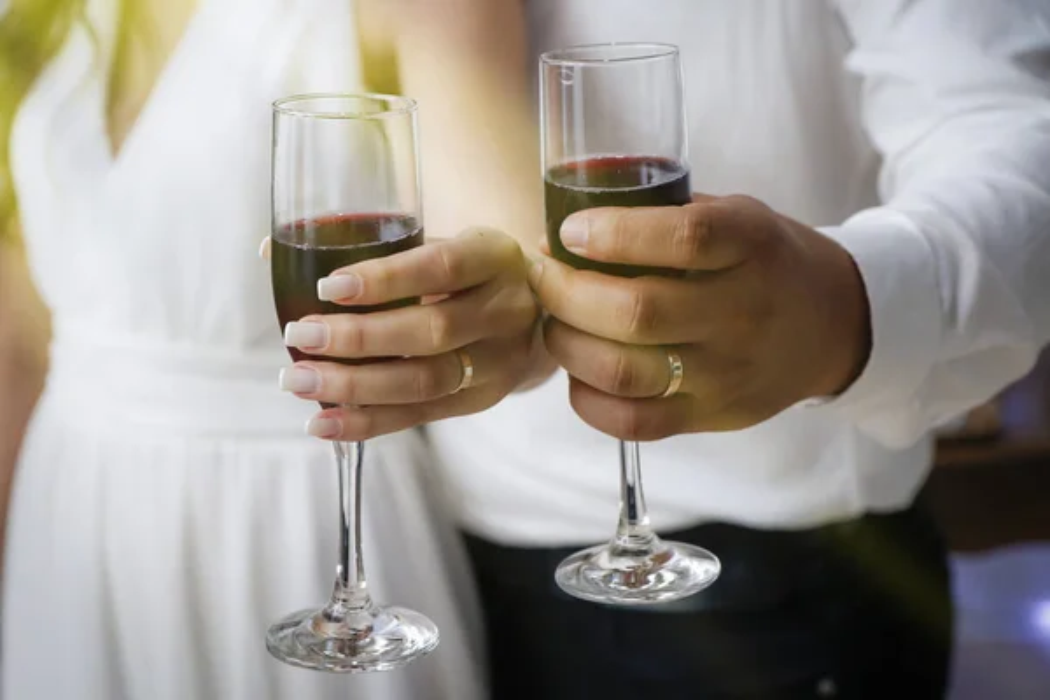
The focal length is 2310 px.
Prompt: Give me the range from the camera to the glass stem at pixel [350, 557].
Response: The depth is 90.0 centimetres.

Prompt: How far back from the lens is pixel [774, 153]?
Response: Estimated at 109.9 centimetres.

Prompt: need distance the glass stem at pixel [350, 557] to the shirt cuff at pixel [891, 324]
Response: Roughly 25.2 centimetres.

